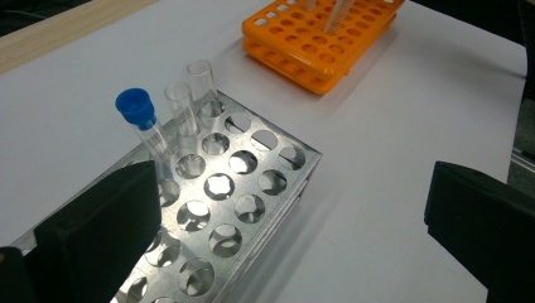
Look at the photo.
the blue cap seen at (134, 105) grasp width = 1.5 centimeters.
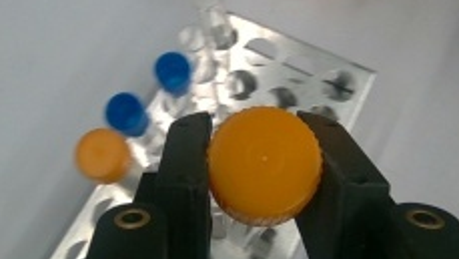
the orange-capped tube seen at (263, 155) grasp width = 2.2 centimeters.
